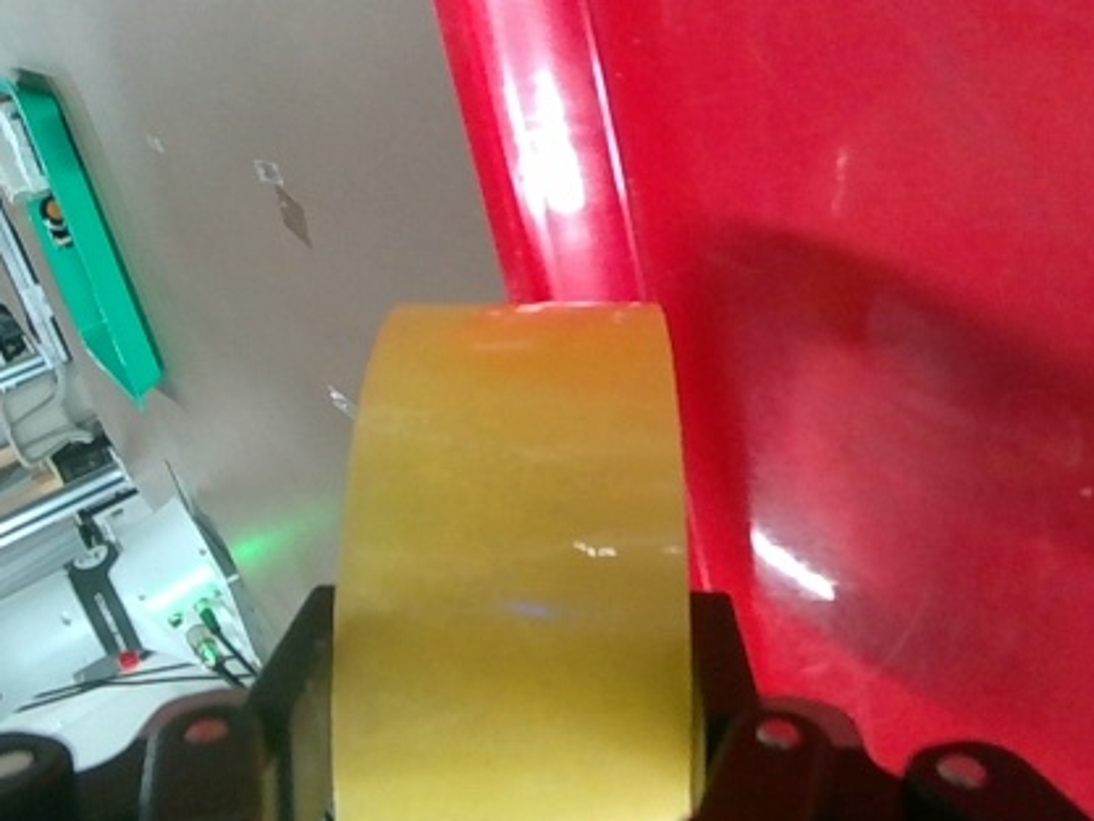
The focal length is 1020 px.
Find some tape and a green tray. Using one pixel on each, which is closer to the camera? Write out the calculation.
Tape: at (510, 667), depth: about 14.1 cm
Green tray: at (119, 318), depth: about 96.4 cm
Compare the depths: 14.1 < 96.4
Answer: tape
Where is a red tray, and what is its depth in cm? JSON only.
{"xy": [935, 11], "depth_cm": 16.9}
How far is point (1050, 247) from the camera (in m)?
0.169
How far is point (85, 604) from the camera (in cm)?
120.0
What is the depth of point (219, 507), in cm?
104.3
